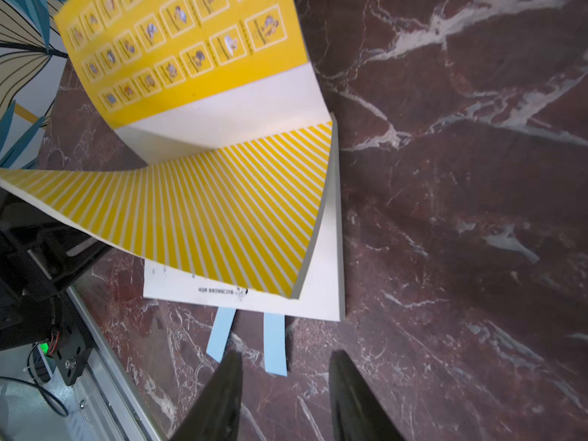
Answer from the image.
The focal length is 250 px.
How far into the scene is the yellow-striped leaf at [202, 216], counting from the camera?
1) 2.6 inches
2) 4.1 inches
3) 10.5 inches
4) 6.6 inches
Answer: 4
The yellow-striped leaf at [202, 216]: lateral and vertical shift needed to align the TCP?
1) 2.2 inches left, 0.6 inches up
2) 2.2 inches right, 0.6 inches up
Answer: 1
